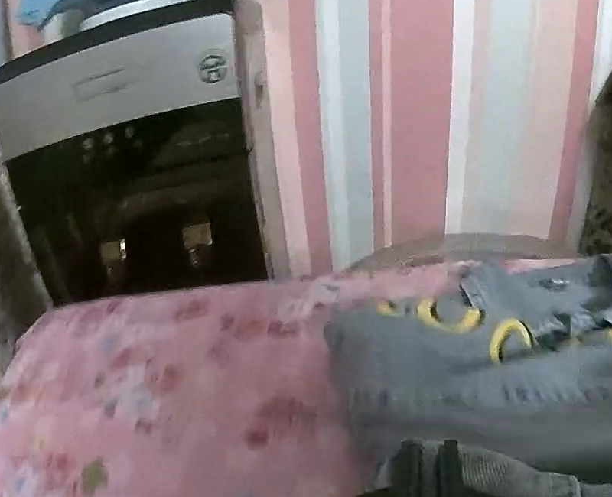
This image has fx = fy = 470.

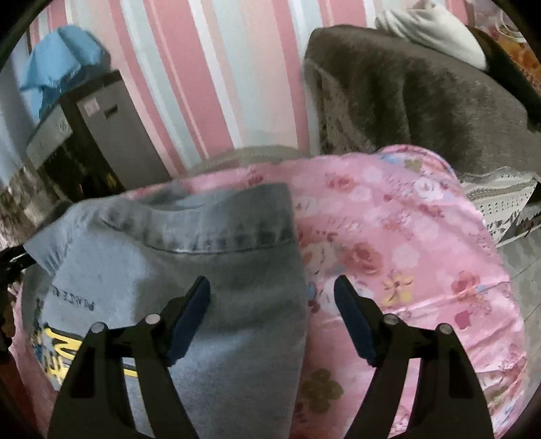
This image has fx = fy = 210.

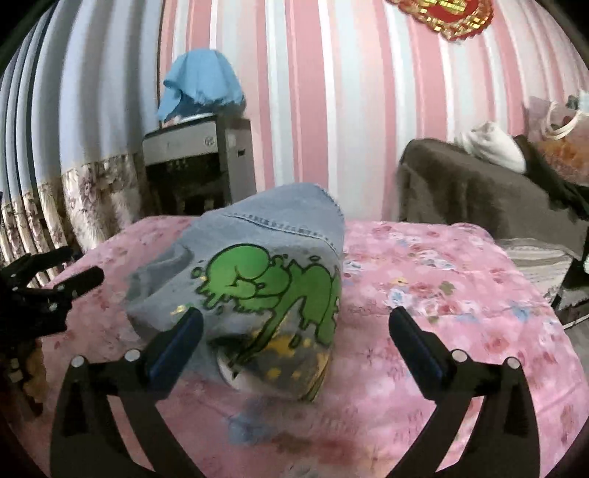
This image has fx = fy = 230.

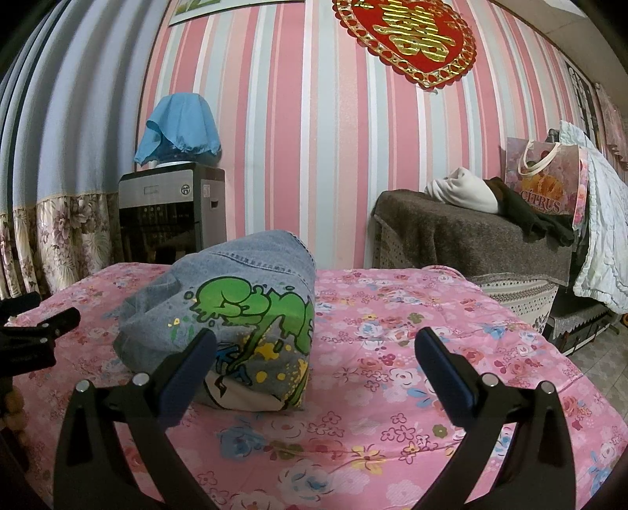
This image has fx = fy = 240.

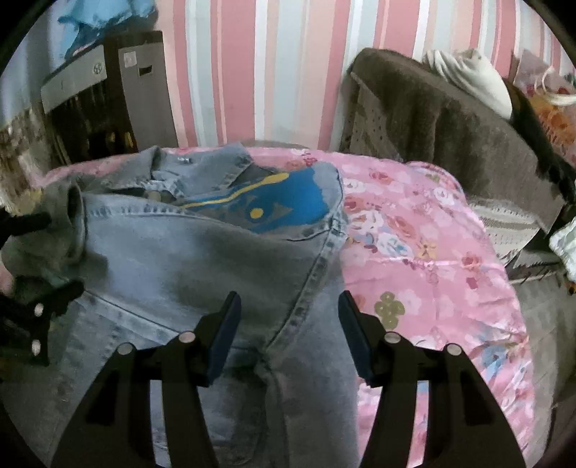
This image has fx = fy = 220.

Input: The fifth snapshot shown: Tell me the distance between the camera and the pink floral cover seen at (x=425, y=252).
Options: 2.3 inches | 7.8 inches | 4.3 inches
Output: 7.8 inches
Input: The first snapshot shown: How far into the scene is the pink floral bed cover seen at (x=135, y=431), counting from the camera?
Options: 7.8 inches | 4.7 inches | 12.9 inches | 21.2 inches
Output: 12.9 inches
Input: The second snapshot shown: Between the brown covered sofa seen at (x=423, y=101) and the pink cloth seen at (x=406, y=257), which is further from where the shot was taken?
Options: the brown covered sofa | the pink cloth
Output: the brown covered sofa
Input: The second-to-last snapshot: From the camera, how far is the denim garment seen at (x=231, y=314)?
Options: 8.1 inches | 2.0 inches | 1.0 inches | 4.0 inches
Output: 8.1 inches
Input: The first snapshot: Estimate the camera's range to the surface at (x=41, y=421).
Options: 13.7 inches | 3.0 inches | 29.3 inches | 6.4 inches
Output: 13.7 inches
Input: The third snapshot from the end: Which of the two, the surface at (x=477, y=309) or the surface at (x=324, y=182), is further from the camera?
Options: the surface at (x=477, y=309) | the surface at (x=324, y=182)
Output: the surface at (x=324, y=182)
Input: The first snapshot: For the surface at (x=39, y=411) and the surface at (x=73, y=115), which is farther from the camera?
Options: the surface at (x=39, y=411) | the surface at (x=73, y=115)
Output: the surface at (x=73, y=115)
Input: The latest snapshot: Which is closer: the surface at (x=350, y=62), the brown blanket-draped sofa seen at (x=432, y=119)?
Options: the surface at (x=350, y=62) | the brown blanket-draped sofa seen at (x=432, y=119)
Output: the brown blanket-draped sofa seen at (x=432, y=119)
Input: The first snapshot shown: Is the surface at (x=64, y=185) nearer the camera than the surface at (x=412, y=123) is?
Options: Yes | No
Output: Yes
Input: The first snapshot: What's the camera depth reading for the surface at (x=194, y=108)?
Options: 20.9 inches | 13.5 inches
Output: 20.9 inches
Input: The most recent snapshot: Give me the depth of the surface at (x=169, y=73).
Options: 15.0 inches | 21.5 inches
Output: 21.5 inches
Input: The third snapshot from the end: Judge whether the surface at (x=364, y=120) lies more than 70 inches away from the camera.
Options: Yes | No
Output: No
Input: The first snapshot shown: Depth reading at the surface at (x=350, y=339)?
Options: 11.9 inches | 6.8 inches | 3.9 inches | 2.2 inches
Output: 11.9 inches
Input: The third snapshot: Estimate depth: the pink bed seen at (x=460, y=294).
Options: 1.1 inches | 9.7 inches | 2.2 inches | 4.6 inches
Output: 9.7 inches
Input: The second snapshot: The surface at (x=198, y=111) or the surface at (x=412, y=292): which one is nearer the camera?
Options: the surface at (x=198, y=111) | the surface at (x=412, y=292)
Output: the surface at (x=412, y=292)
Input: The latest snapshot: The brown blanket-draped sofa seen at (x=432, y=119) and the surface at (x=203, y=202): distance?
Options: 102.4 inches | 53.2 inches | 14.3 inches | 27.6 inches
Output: 14.3 inches
